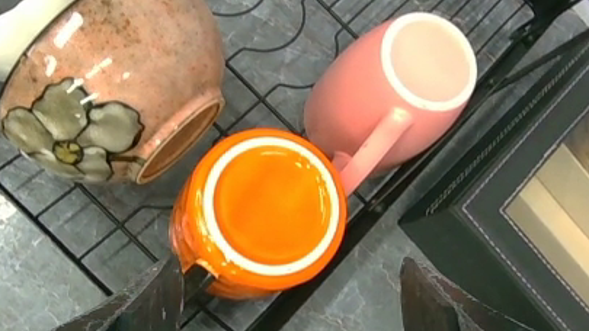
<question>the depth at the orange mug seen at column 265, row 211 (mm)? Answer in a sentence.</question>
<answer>Looking through the camera, the orange mug seen at column 265, row 211 is about 285 mm away.</answer>
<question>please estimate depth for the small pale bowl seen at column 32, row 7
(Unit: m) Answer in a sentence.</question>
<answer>The z-distance from the camera to the small pale bowl seen at column 32, row 7 is 0.294 m.</answer>
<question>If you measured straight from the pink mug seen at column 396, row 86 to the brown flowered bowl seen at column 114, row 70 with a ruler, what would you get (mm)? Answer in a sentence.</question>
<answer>The 3D distance between the pink mug seen at column 396, row 86 and the brown flowered bowl seen at column 114, row 70 comes to 141 mm.</answer>
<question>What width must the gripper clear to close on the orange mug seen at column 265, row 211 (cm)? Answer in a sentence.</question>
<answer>The real-world width of the orange mug seen at column 265, row 211 is close to 8.0 cm.</answer>
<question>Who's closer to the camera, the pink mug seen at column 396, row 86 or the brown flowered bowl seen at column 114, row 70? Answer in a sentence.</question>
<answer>Of the two, the pink mug seen at column 396, row 86 and the brown flowered bowl seen at column 114, row 70, the one nearest the camera is the brown flowered bowl.</answer>
